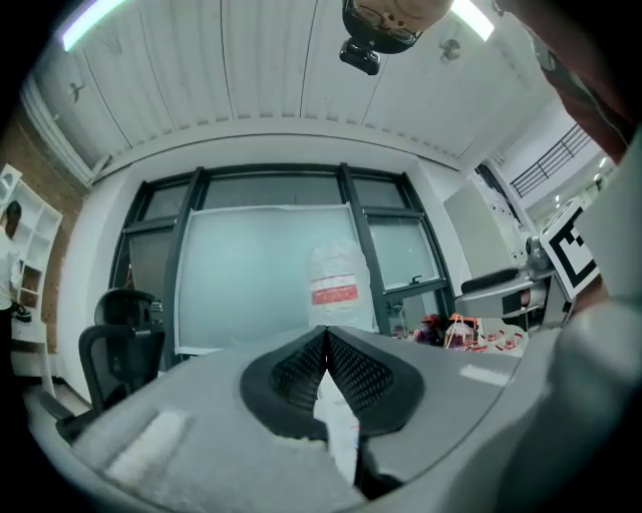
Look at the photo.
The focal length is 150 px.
- How far does the point at (327, 259) lie from the point of view of this shot, in centimeters?
- Looks like 57 cm.
- The point at (212, 278) or the bottle at (335, 285): which one is farther away from the camera?
- The point at (212, 278) lies farther out.
- What is the distance between the point at (273, 136) and the bottle at (335, 285), measured point to point, in centimeters?
- About 153 cm, straight-line.
